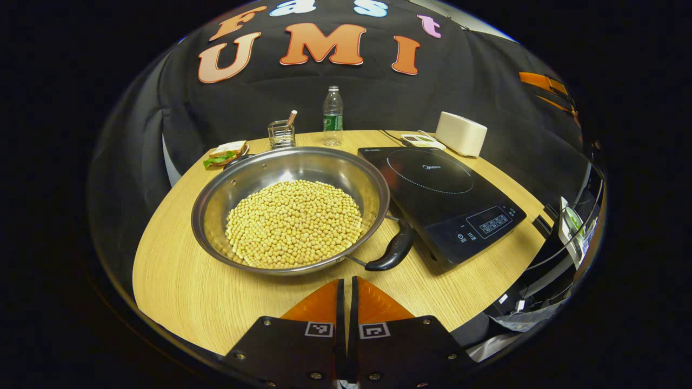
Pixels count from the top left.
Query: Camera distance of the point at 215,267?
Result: Around 0.176 m
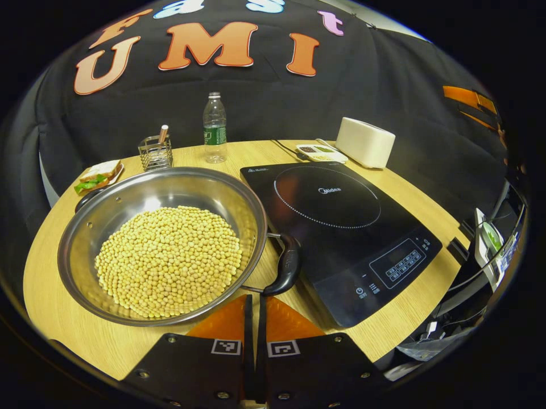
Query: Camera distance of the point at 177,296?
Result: Around 0.150 m
